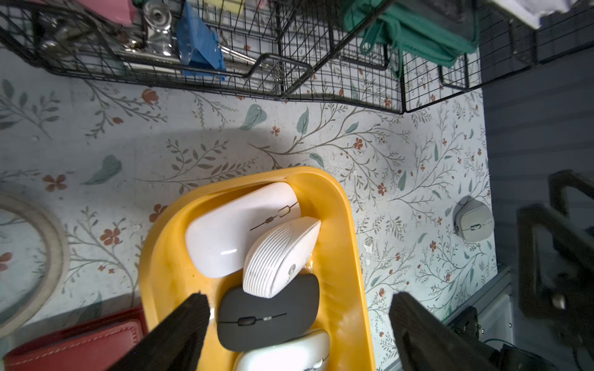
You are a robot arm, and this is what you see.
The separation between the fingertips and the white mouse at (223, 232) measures 102 mm.
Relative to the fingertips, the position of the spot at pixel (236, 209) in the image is higher.
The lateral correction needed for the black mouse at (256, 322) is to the left.
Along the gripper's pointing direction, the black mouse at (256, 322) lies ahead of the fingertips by 53 mm.
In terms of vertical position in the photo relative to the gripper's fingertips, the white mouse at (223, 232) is further up.
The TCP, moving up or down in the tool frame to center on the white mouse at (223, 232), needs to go 25 mm down.
